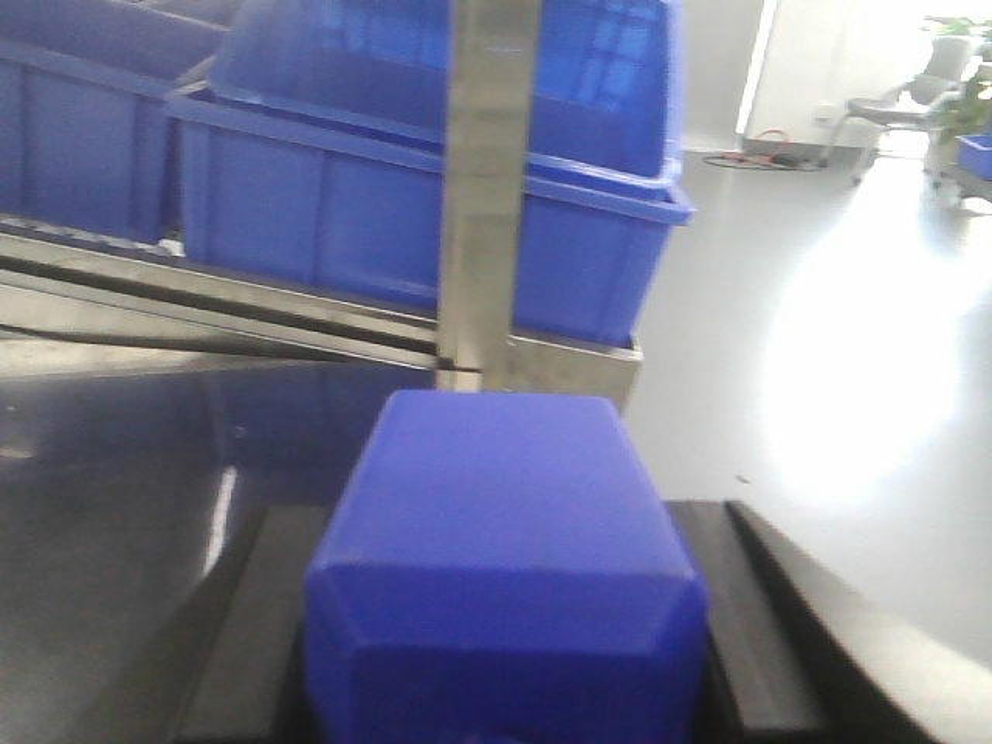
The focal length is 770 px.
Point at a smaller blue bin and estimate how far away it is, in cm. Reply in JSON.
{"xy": [507, 592], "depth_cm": 7.5}
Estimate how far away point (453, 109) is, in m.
0.578
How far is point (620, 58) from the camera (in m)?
0.927
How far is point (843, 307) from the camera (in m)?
2.843
